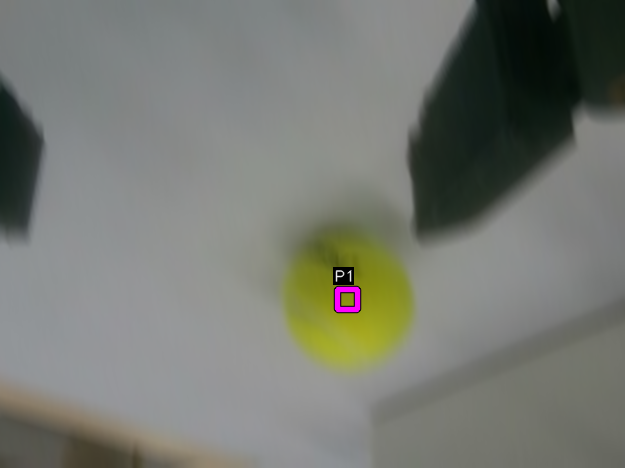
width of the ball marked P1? About 6.3 cm.
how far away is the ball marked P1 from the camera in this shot About 22.1 cm.
